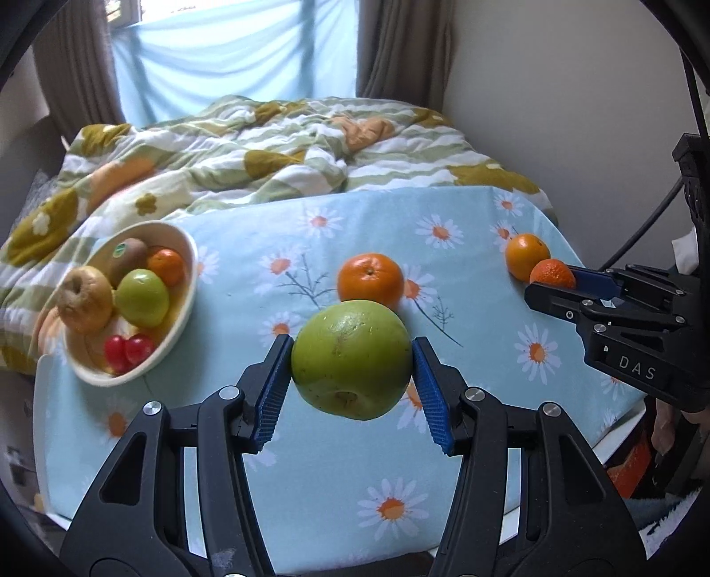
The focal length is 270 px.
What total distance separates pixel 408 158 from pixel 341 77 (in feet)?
2.853

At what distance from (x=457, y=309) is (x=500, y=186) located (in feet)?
1.440

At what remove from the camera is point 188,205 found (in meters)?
0.601

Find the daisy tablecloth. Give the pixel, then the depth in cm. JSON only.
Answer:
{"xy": [310, 465], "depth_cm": 16.5}

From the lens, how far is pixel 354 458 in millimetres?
170

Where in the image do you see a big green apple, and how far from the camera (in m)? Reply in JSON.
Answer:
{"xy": [351, 358], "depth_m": 0.092}

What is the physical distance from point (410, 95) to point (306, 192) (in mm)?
1087

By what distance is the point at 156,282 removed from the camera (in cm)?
20.1

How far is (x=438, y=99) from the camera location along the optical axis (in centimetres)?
116.5

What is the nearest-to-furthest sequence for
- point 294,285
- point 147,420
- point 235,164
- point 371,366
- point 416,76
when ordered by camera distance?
point 147,420 → point 371,366 → point 294,285 → point 235,164 → point 416,76

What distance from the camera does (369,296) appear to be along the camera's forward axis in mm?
216

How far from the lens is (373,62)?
1.065 metres

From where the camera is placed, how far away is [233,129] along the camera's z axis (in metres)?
0.855

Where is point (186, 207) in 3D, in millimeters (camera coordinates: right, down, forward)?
(-431, -164, 599)

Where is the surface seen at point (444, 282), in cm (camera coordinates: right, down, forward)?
(9.5, 1.2, 27.5)

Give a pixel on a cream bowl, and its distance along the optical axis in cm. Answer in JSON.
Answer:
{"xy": [190, 285], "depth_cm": 21.4}

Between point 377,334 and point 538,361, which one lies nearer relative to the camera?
point 377,334

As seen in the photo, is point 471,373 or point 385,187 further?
point 385,187

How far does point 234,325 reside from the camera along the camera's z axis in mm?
232

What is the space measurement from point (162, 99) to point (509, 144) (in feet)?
5.487
